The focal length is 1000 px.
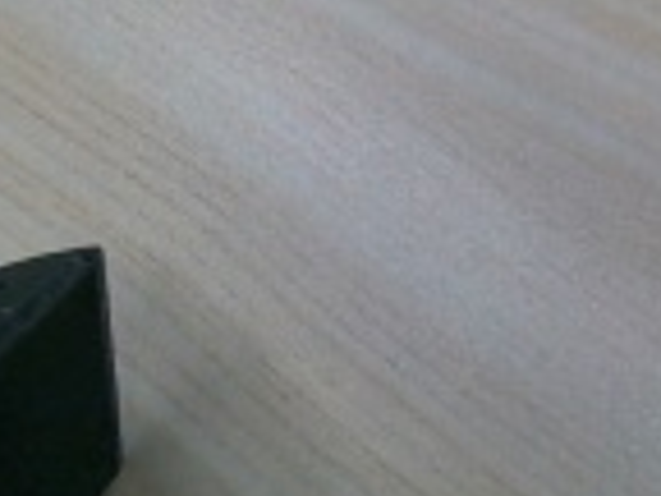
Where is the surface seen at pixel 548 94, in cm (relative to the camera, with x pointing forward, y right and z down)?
(11.7, 2.6, -1.8)

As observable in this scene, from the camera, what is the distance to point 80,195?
0.119 metres

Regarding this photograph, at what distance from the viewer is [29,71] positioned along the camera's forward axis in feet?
0.417

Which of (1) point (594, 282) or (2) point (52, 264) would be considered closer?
(2) point (52, 264)

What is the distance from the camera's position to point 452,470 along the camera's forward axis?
10.0 centimetres

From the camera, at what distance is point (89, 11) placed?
13.0cm

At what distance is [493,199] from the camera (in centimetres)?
11.2

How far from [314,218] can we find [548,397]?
0.033 metres

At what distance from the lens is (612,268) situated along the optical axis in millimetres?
106

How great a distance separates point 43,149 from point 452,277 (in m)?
0.050

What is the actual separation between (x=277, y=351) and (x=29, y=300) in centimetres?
3.8

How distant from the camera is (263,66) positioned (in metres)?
0.123

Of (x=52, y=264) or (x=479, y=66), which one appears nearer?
(x=52, y=264)

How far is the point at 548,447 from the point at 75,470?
46 millimetres

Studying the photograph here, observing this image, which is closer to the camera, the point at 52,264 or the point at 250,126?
the point at 52,264

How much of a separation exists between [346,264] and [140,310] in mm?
23

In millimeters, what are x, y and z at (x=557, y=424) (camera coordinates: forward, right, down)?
(100, 23, 18)

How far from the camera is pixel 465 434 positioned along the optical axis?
0.332 feet

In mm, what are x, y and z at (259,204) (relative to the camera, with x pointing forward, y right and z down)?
(115, -8, -5)

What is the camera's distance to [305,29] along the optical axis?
0.125m
